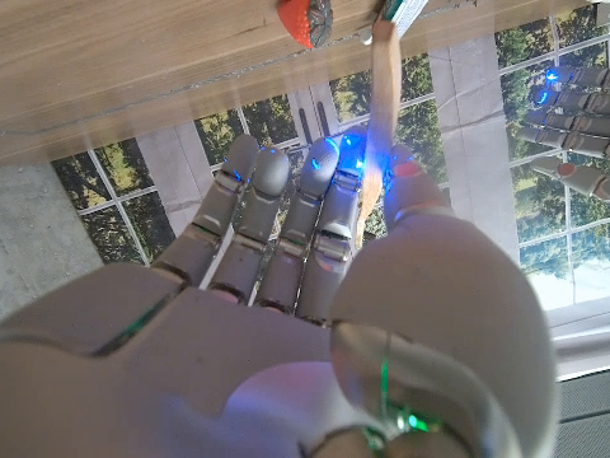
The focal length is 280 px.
If I drew a straight line from the surface at (578, 202) to the surface at (609, 230), how long would it be?
11.3cm
Check whether the surface at (132, 110) lies at a greater depth than the surface at (511, 205).
no
The surface at (578, 419) — depth?
130.3cm
distance from camera to the surface at (155, 101)?
45.5cm
Depth reading at the surface at (378, 216)?
73.1cm
Where along the depth axis is the surface at (609, 230), counting from the camera?
69.7cm
